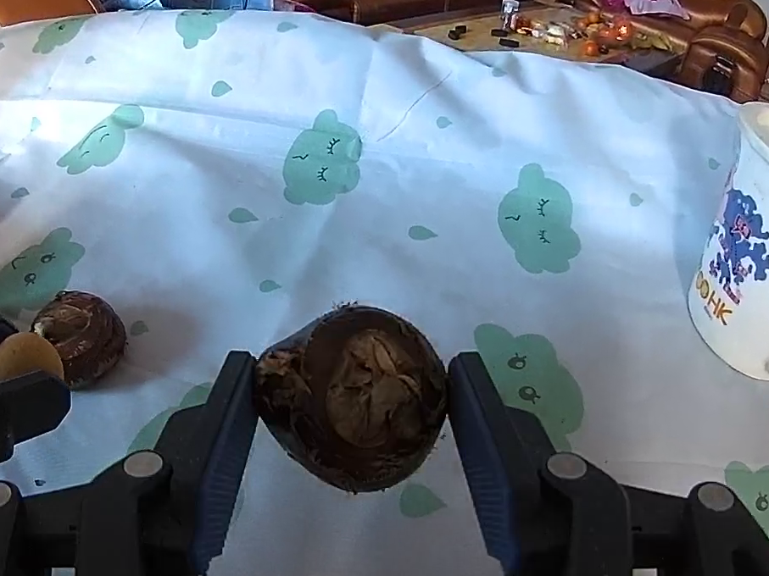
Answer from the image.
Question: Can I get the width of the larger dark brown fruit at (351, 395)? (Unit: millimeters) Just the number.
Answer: 39

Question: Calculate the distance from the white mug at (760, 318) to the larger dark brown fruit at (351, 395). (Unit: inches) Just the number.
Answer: 6.9

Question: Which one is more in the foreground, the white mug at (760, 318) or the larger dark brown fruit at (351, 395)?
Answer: larger dark brown fruit

